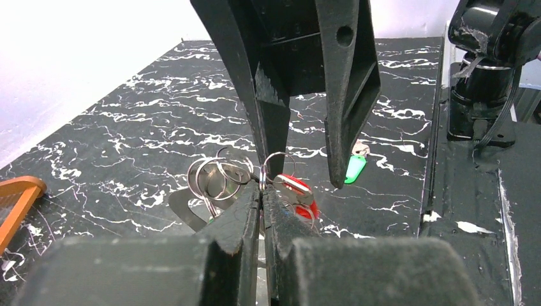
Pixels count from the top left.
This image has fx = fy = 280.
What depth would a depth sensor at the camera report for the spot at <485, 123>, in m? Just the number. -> 0.35
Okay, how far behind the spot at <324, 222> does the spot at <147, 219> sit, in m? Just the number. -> 0.05
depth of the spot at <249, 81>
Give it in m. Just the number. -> 0.16
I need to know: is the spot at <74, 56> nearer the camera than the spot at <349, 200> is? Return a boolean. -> false
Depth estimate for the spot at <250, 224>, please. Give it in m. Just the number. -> 0.09
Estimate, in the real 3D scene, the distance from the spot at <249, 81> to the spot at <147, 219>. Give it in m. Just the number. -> 0.28
